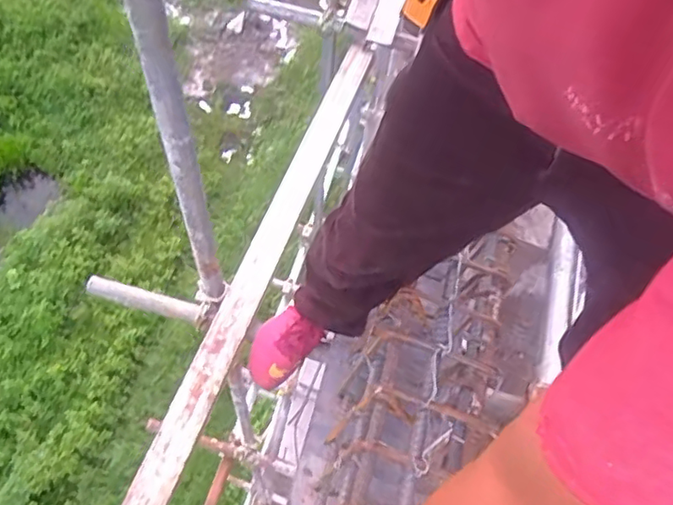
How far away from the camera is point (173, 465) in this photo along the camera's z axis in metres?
1.030

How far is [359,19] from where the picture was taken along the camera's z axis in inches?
75.63

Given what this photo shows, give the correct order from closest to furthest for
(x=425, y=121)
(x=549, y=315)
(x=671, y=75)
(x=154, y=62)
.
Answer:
(x=671, y=75) → (x=425, y=121) → (x=154, y=62) → (x=549, y=315)

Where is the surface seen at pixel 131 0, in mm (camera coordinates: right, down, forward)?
(-245, -299, 650)

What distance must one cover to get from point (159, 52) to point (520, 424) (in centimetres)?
61.8

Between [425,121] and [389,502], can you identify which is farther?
[389,502]

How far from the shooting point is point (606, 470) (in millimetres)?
262

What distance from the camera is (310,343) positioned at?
3.980 ft

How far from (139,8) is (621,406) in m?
0.652

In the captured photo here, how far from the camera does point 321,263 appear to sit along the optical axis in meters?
0.893

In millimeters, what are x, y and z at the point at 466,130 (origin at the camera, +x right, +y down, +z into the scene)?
(130, -126, 629)

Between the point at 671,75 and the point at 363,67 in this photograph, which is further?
the point at 363,67

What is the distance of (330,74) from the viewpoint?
2.145 m

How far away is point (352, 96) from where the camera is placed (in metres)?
1.795

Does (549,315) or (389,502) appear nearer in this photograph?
(389,502)

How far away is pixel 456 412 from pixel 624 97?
610 millimetres

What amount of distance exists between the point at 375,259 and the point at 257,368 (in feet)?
1.877

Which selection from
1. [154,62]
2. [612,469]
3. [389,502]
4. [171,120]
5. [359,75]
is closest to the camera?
[612,469]

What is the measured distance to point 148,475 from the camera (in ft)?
3.296

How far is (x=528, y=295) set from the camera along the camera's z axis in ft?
4.667

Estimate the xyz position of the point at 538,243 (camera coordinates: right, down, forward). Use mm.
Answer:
(477, -18, 1485)

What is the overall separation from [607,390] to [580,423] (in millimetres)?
22
